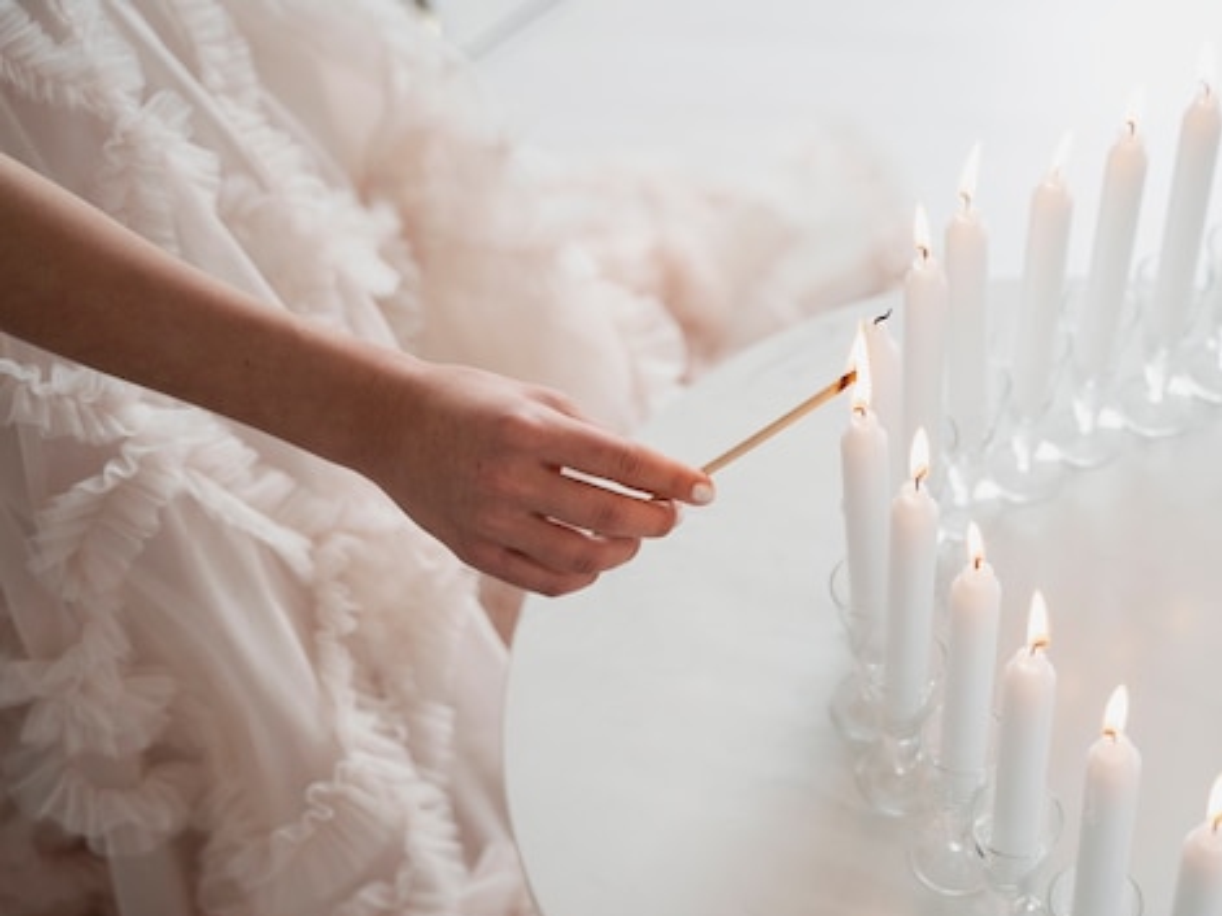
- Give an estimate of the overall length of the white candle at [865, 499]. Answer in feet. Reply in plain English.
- In real life, the white candle at [865, 499] is about 0.4 feet long.
